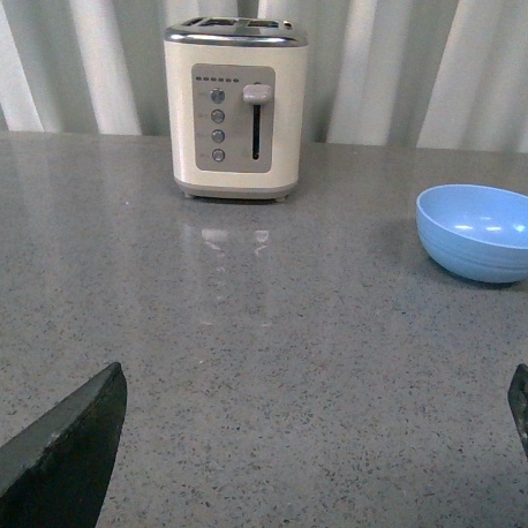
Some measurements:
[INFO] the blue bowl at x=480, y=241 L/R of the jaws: right
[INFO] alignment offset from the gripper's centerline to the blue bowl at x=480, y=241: right: 6.3 inches, then down: 3.3 inches
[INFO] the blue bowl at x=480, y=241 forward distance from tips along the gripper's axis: 10.1 inches
